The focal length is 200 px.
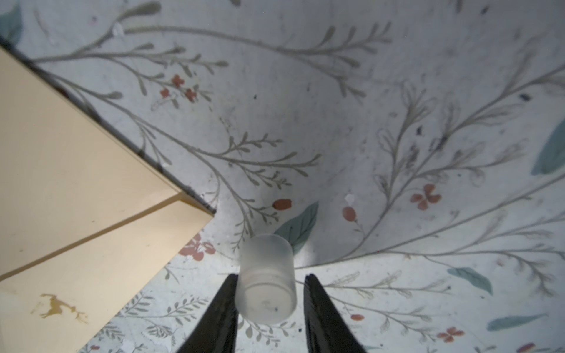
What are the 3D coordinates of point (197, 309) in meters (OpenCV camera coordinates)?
(-0.044, 0.077, 0.118)

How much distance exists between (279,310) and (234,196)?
46 mm

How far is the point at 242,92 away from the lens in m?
0.071

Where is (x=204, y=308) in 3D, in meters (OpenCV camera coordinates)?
(-0.040, 0.076, 0.117)

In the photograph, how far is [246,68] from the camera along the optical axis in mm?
68

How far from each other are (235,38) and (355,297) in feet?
0.429

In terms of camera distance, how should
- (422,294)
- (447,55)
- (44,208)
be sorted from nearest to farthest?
(447,55) → (44,208) → (422,294)

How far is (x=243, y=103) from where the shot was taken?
0.072 meters

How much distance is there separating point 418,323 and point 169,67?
0.589 feet

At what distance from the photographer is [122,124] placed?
76 mm

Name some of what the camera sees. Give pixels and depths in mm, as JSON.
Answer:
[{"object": "small frosted translucent cap", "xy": [265, 284], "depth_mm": 73}]

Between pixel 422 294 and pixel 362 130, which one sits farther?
pixel 422 294

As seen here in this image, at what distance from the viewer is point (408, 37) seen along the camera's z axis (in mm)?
64

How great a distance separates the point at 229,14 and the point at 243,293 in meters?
0.090

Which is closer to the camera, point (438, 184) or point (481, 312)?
point (438, 184)

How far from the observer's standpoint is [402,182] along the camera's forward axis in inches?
3.29

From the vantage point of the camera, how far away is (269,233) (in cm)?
9.5

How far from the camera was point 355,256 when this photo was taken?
100 millimetres
